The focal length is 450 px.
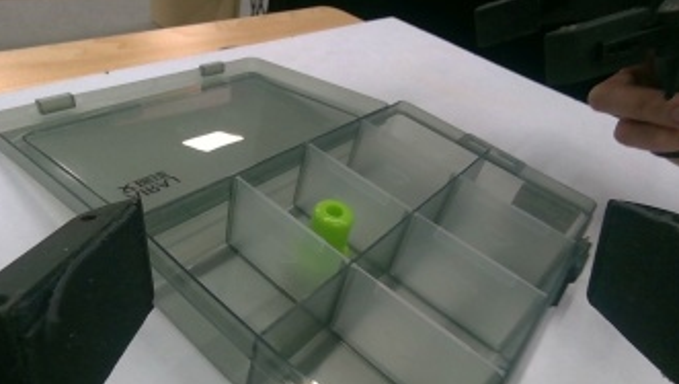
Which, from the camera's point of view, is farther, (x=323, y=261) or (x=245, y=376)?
(x=323, y=261)

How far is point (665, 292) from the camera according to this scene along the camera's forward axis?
0.261ft

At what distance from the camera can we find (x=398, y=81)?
435 mm

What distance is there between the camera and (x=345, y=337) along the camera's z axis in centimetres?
18.1

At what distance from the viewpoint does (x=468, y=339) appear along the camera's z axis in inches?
7.97

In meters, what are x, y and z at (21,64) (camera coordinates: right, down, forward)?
(-0.248, -0.099, 0.338)

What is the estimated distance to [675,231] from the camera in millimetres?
78

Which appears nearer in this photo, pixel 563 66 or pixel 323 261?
pixel 323 261

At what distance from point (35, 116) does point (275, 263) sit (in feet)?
0.570

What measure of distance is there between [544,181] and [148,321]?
21.7 centimetres

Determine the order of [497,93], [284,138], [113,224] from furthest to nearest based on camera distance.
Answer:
[497,93] → [284,138] → [113,224]

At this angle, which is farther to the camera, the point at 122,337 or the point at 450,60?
the point at 450,60

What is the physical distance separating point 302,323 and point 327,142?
110mm

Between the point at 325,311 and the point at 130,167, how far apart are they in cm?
14.1

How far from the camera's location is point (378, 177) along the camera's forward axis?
0.263m

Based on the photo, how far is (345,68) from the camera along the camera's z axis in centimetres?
42.7

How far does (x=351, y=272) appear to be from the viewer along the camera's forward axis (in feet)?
0.544

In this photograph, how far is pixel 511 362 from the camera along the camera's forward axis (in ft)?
0.485

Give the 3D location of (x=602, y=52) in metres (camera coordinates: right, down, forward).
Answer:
(0.111, -0.059, 0.193)

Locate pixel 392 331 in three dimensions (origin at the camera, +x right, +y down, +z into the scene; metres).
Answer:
(0.020, 0.052, 0.164)

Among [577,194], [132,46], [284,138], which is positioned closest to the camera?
[577,194]

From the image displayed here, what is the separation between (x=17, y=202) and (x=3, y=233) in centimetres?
2.1

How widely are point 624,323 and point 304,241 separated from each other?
113 mm
